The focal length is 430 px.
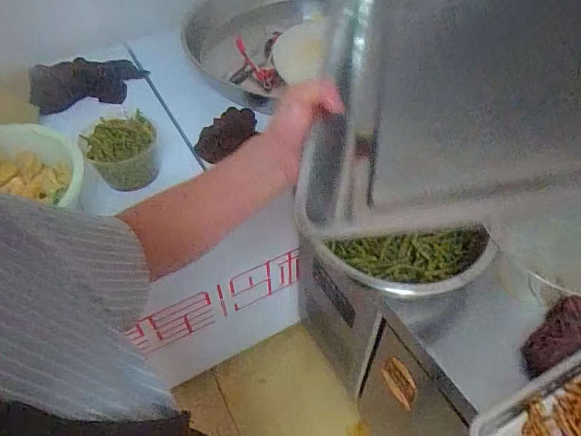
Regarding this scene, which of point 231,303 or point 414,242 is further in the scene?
point 231,303

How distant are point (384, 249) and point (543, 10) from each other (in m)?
0.416

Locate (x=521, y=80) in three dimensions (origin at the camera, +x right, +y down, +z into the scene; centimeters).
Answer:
(29.5, -17.5, 55.1)

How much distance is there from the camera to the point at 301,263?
3.726 ft

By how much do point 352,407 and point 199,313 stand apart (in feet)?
1.804

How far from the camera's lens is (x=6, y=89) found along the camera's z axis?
84.0 cm

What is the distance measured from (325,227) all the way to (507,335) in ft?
2.114

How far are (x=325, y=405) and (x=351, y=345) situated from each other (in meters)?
0.192

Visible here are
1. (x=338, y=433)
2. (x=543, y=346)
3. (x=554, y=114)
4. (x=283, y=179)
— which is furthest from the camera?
(x=338, y=433)

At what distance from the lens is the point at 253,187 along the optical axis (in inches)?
18.30

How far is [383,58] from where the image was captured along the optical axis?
0.457 metres

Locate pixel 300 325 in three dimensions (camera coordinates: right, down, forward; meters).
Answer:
(0.031, 0.345, 1.381)

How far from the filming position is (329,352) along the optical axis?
1.320 metres

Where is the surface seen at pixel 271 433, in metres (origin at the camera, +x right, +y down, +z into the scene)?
(-0.057, 0.648, 1.297)

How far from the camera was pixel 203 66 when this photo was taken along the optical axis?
856mm

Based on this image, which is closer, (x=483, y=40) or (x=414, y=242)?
(x=483, y=40)

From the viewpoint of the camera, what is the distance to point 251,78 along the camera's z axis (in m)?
0.842

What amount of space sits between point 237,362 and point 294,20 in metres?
1.035

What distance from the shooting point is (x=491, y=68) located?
0.519m

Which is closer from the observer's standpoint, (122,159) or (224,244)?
(122,159)

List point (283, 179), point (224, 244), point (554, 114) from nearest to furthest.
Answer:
point (283, 179), point (554, 114), point (224, 244)

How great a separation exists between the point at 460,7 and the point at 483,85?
0.121 meters

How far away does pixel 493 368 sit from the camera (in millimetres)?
851
